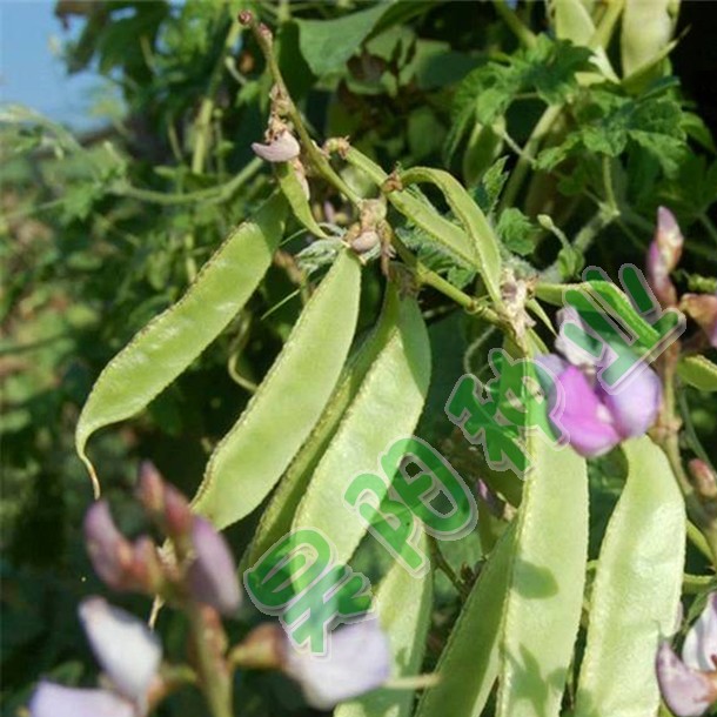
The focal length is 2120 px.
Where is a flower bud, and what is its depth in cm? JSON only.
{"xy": [213, 569], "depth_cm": 29.9}
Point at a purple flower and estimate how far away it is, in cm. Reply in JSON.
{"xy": [99, 708], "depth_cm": 30.4}
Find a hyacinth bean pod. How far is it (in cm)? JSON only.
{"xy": [628, 638], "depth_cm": 42.2}
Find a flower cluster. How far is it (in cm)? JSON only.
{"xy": [135, 679], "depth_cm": 30.1}
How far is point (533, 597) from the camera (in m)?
0.418
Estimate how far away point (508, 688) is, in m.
0.411
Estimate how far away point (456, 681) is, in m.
0.442
